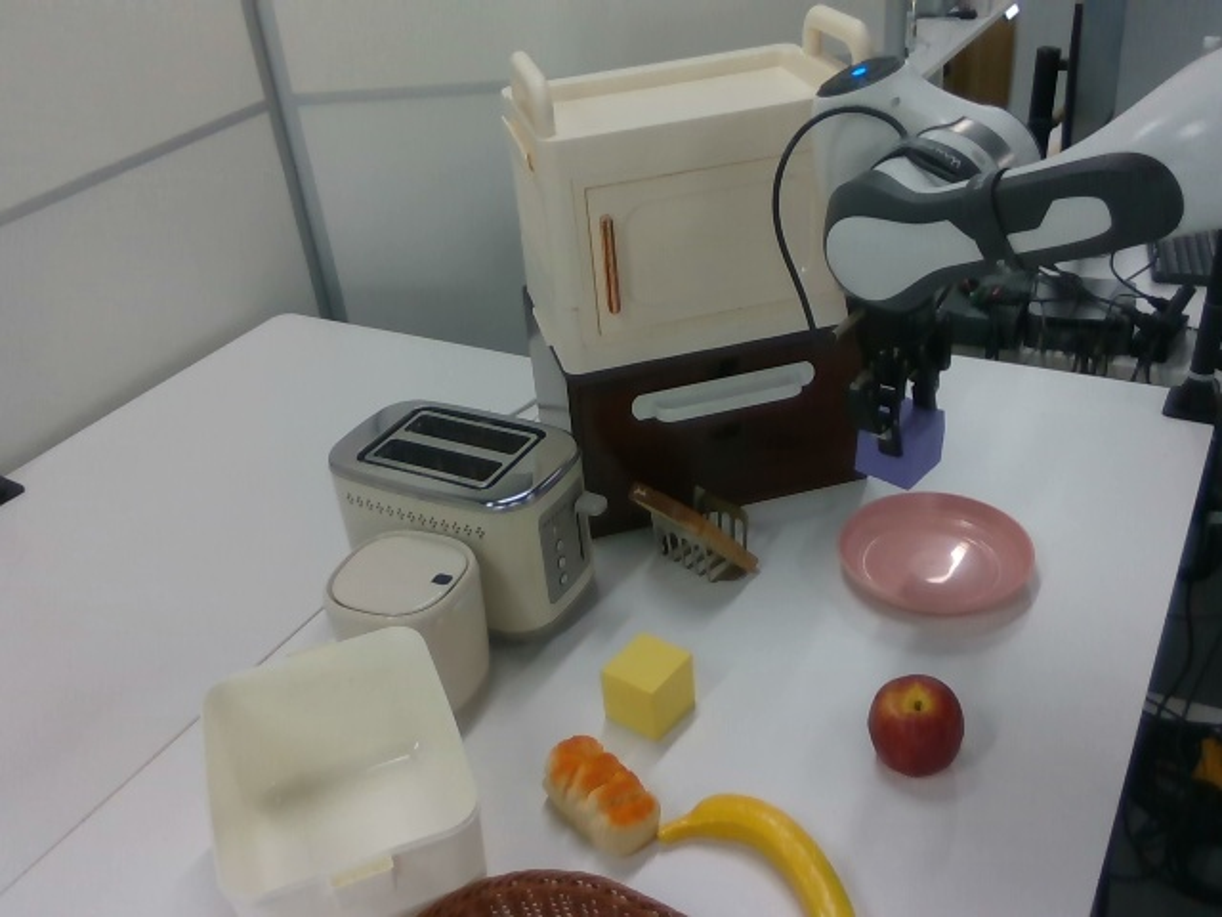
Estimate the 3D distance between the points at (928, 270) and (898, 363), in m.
0.240
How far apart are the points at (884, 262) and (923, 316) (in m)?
0.199
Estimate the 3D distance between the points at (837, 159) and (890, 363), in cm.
20.4
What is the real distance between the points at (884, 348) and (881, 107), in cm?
21.9
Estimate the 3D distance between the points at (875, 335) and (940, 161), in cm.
21.0
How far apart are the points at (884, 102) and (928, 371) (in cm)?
28.4
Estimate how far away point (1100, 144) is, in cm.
69.3
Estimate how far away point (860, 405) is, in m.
1.032
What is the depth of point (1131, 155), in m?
0.675
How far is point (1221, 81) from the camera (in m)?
0.655
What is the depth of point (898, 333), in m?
0.995
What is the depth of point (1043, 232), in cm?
72.6
